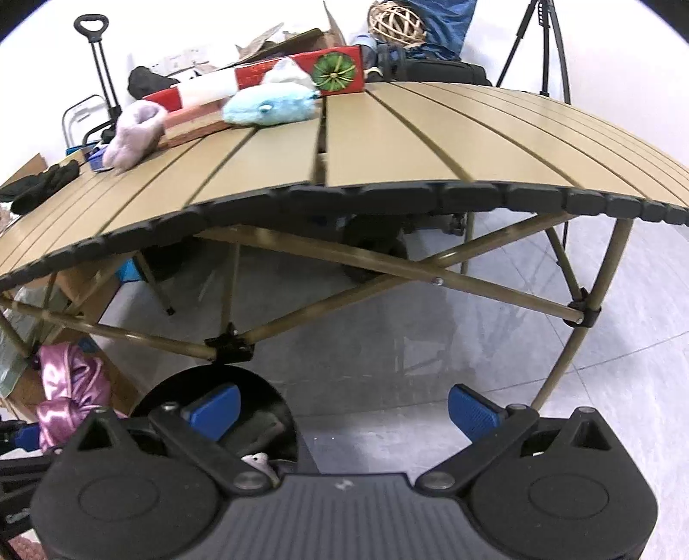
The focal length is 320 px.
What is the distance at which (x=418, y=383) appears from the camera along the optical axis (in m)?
0.614

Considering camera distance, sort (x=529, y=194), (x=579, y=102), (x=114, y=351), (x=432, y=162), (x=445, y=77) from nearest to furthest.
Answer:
(x=529, y=194), (x=432, y=162), (x=445, y=77), (x=114, y=351), (x=579, y=102)

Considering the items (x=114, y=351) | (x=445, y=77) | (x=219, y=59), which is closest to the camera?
(x=445, y=77)

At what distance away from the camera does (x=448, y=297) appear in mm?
774

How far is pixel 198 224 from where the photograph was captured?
0.120 meters

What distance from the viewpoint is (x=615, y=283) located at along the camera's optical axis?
0.741 m

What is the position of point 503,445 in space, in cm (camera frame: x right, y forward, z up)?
(3.8, 6.7, -3.3)

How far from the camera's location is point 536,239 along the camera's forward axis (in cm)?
93.1

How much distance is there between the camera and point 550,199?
0.363 ft

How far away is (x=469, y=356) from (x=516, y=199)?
58.1 centimetres

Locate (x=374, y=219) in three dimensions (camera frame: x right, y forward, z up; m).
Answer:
(0.065, 0.716, 0.210)

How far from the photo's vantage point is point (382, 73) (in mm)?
525

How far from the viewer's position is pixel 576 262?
827mm

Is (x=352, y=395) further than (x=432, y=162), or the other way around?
(x=352, y=395)

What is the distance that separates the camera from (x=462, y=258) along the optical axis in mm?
251

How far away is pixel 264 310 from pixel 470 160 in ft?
2.408

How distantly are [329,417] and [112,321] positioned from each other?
0.805 metres

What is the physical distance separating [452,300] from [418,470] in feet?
1.405

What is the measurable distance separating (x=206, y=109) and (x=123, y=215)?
179 mm

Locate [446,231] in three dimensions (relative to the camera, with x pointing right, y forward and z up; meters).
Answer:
(0.326, 0.991, 0.262)

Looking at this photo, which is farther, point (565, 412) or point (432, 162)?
point (565, 412)

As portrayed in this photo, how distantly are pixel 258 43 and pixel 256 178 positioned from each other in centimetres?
81.4
